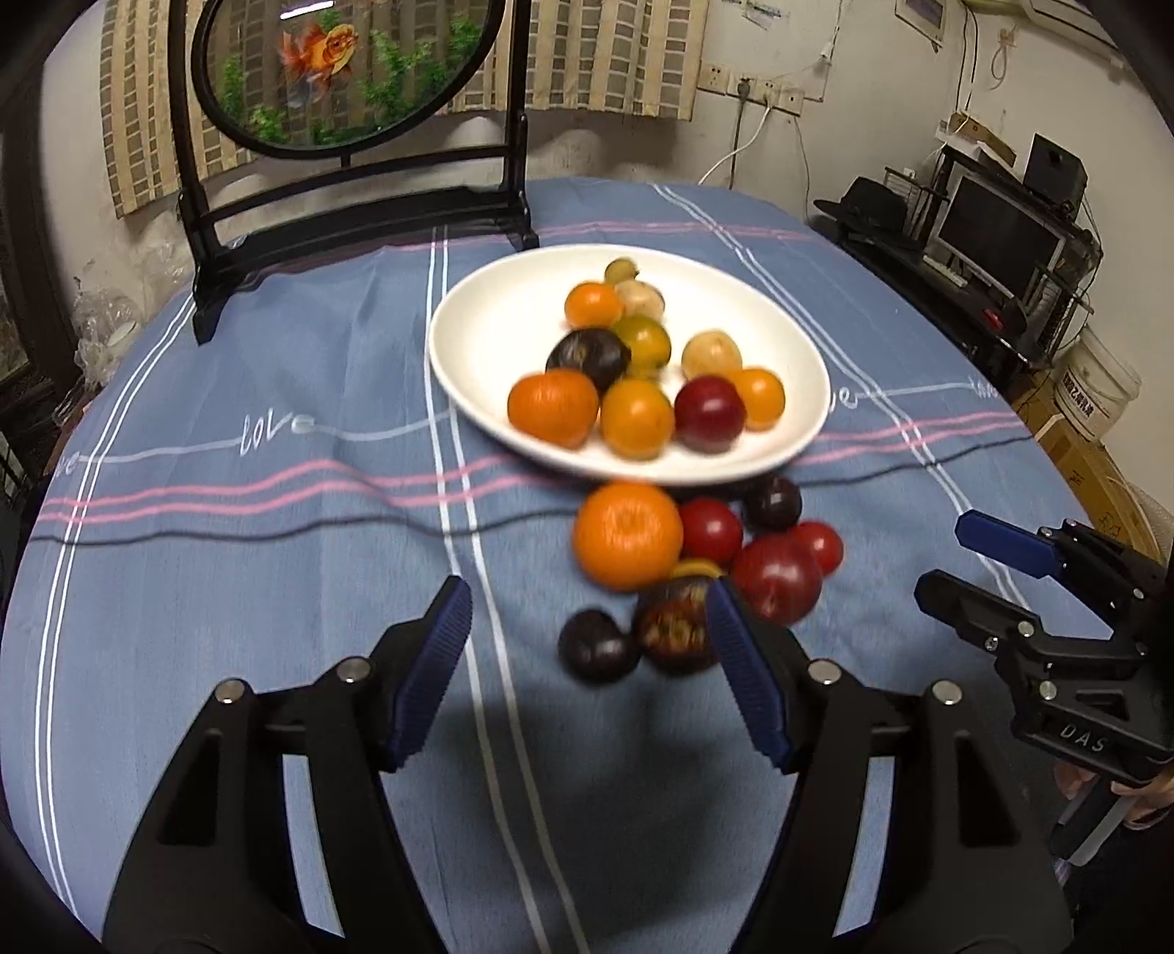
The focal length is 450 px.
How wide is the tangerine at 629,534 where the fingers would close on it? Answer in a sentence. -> The width of the tangerine at 629,534 is 4.4 centimetres.
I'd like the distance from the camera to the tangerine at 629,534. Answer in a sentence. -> The distance between the lens and the tangerine at 629,534 is 17.3 centimetres.
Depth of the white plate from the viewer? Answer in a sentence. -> The camera is separated from the white plate by 29.2 centimetres.
